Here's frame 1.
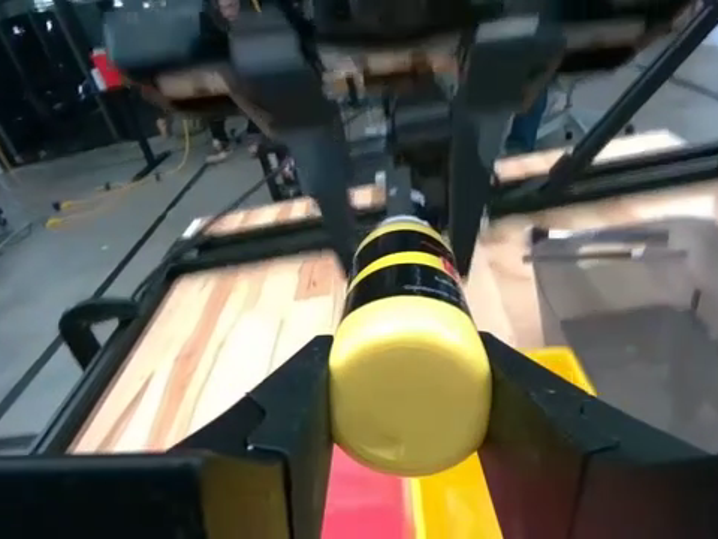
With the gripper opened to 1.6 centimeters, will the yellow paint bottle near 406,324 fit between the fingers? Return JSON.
{"estimate": false}
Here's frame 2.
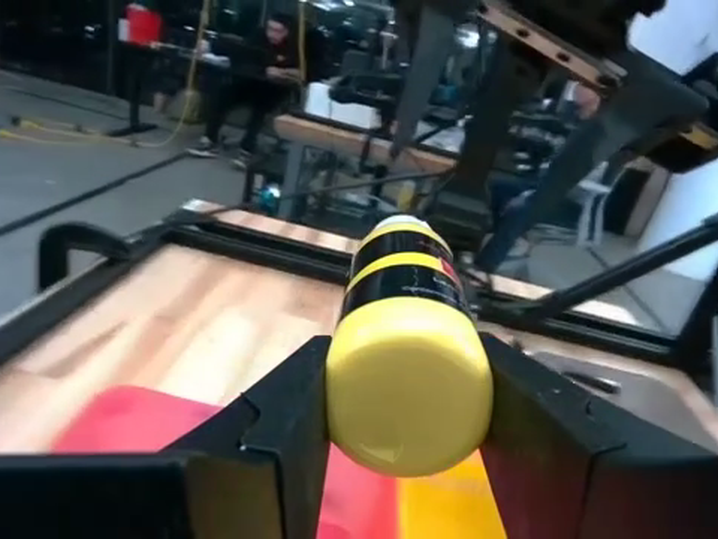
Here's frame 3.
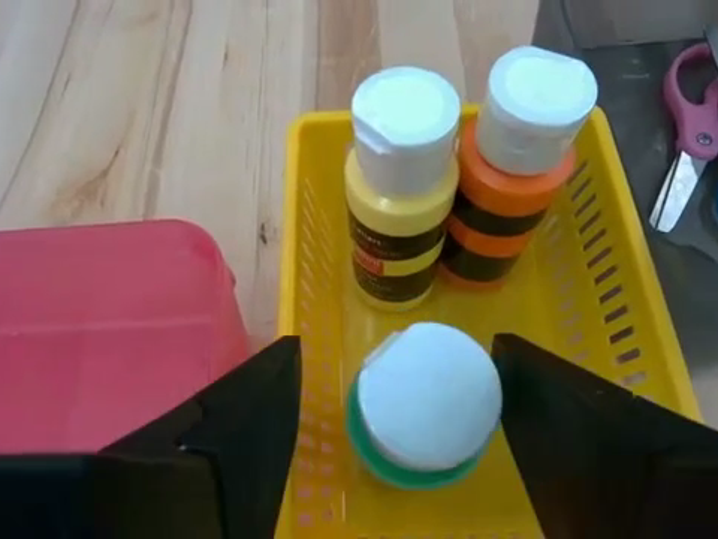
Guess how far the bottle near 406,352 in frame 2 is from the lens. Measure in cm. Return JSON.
{"estimate_cm": 8.8}
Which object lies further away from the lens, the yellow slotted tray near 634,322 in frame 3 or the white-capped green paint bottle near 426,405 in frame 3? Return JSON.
{"estimate": "yellow slotted tray"}
